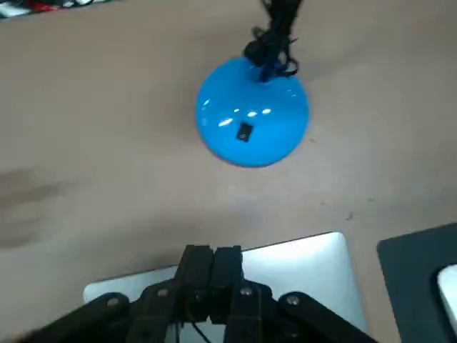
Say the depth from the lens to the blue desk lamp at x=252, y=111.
33.6 centimetres
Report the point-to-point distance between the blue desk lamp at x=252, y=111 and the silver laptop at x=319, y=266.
20.1 centimetres
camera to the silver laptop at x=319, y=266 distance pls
32.1 centimetres
